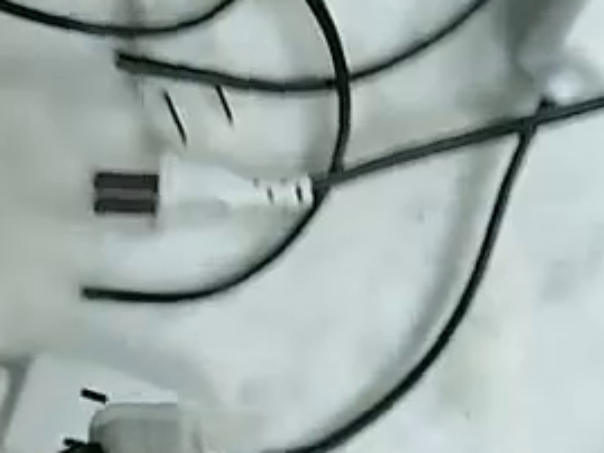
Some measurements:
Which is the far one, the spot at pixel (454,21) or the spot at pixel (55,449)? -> spot at pixel (454,21)
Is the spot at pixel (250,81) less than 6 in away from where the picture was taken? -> nope
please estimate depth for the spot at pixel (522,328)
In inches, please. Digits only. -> 10.4
